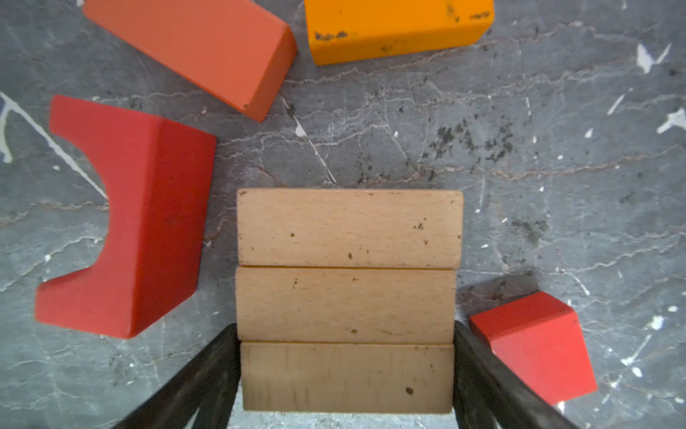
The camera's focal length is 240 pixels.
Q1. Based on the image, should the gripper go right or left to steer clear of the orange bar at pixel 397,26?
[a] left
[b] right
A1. a

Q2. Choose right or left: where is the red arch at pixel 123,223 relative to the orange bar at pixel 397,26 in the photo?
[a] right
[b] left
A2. b

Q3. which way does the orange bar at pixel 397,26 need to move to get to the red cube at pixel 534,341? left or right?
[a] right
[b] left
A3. a

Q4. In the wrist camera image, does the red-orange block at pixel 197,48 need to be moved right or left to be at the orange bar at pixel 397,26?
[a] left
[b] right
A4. b

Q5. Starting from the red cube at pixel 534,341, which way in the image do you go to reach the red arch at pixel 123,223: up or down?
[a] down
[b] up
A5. b

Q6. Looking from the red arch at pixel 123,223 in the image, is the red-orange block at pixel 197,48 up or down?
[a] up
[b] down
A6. a

